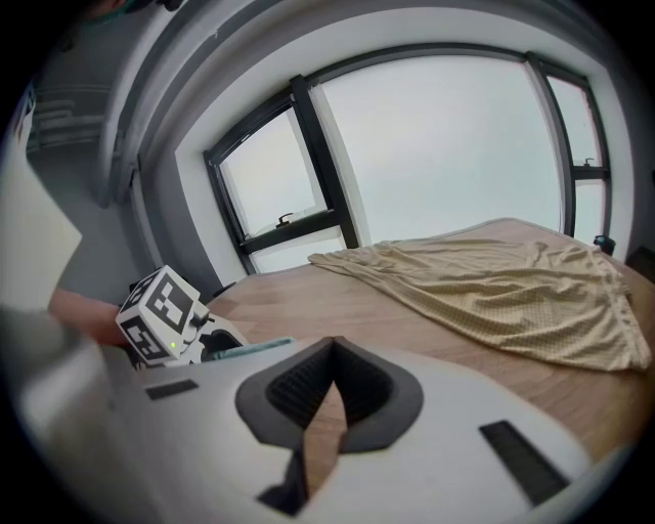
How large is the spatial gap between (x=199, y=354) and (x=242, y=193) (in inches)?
50.13

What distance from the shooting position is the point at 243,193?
1.094 metres

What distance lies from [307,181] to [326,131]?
0.329m

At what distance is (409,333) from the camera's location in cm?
20.5

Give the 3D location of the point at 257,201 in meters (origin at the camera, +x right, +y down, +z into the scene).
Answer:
(-0.559, -0.447, 1.086)

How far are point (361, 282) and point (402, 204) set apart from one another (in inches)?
26.71

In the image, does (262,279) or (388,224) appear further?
(388,224)

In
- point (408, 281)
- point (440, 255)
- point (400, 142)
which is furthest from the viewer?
point (400, 142)

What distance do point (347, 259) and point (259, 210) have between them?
915 mm

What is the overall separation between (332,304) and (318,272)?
0.222m

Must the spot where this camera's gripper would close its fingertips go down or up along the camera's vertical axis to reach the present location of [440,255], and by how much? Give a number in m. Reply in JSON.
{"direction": "up", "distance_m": 0.063}

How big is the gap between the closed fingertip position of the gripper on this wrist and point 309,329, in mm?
207

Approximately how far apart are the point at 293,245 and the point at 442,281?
0.997 metres

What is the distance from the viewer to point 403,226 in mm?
880

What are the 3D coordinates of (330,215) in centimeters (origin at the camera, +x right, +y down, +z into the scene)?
(0.1, -26.6, 91.7)

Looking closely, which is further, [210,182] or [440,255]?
[210,182]

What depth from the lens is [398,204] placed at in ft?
2.752

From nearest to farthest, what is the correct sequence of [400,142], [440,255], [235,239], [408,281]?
[408,281], [440,255], [400,142], [235,239]

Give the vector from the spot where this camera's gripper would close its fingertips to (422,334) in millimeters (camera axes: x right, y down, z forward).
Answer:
(143, 58, 88)

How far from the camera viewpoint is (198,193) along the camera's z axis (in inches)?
35.58

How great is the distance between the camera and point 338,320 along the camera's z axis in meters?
0.289

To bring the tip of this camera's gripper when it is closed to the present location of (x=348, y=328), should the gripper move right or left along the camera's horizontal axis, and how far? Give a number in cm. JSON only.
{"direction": "right", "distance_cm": 4.0}

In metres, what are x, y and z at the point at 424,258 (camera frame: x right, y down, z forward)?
(0.257, -0.002, 0.383)

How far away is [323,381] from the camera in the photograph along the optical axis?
0.087 m

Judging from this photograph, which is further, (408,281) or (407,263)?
(407,263)

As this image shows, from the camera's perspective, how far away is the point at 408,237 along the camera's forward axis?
0.895m

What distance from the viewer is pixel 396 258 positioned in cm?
43.7
